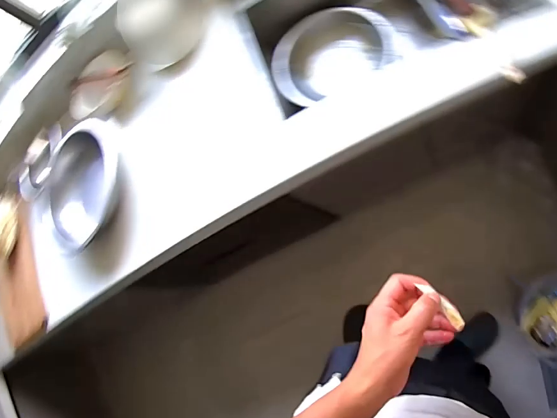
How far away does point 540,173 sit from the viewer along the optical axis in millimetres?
1023

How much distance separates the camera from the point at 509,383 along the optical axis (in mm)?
1049

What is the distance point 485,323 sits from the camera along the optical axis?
1132 millimetres

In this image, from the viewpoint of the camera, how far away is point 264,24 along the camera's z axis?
3.068 ft

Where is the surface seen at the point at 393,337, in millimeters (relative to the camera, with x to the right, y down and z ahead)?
(106, 123, 350)

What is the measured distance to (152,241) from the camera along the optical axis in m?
0.86

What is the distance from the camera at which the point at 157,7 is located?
88.9cm

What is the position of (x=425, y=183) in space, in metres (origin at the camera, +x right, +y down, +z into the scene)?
(0.480, -0.086, 1.229)

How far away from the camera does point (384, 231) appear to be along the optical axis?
133.4 cm

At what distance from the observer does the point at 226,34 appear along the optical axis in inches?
34.32

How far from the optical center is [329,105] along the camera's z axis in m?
0.77
